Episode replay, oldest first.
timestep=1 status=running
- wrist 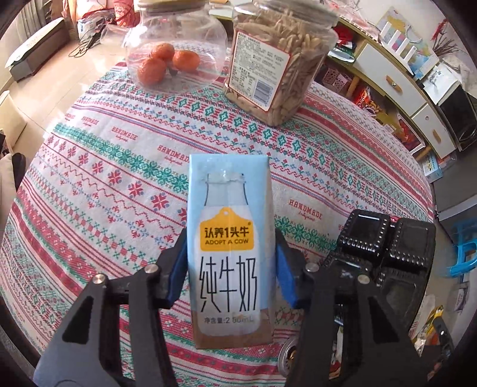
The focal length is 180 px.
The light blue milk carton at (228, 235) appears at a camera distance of 89 mm.
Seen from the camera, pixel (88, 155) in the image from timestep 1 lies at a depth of 159 mm.
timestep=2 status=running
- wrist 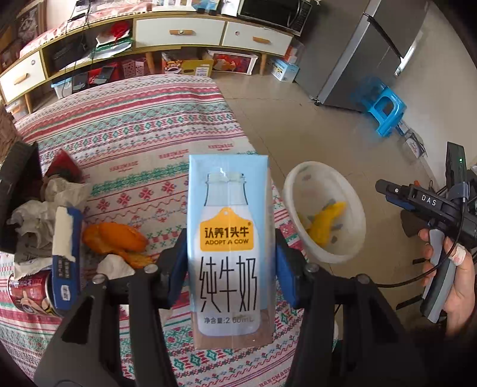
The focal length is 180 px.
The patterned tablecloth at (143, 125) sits 248 mm from the camera.
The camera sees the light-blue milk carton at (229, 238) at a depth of 86 mm.
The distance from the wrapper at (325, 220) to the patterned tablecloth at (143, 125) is 392 mm.
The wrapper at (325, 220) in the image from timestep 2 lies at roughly 354 mm from the camera.
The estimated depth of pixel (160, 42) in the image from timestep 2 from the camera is 666 mm.
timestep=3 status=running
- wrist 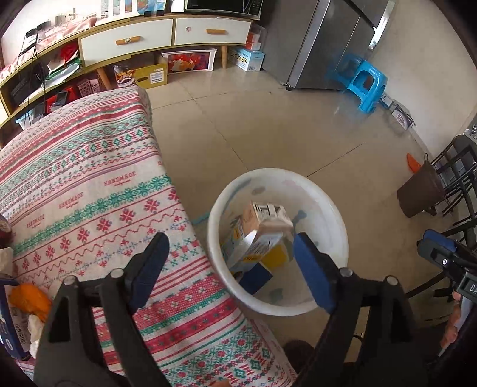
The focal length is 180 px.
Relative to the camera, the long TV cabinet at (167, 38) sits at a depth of 669 mm.
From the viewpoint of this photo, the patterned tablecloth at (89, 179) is 169 mm away.
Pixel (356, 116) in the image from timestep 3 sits 1139 mm from the camera.
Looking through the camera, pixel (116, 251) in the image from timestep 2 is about 144 mm away.
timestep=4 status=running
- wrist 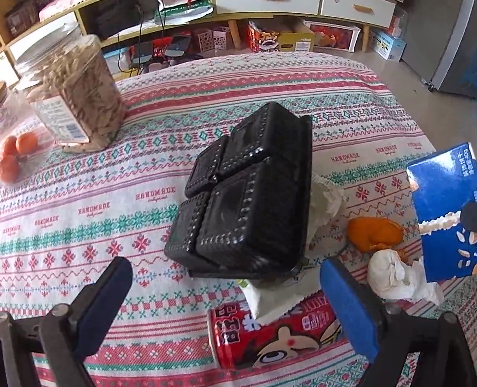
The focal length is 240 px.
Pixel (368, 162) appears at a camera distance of 250 mm.
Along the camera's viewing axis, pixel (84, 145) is 240 mm out.
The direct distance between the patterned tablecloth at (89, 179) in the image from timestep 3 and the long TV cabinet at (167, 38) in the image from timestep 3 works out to 916 mm.
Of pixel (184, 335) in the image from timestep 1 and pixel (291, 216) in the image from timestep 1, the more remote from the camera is pixel (291, 216) in the image from timestep 1.
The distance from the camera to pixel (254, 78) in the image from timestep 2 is 1080 mm.
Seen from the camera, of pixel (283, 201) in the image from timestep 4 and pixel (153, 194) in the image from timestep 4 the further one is pixel (153, 194) in the image from timestep 4.
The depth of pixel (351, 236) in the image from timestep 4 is 193 mm.
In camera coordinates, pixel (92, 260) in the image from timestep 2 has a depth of 142 mm.
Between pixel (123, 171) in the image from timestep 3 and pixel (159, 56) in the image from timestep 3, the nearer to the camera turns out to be pixel (123, 171) in the image from timestep 3.
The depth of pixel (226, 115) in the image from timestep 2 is 308 mm.
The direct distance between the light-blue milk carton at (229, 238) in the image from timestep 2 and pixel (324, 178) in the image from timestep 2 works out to 317 mm.
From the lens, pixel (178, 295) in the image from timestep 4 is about 175 mm away.
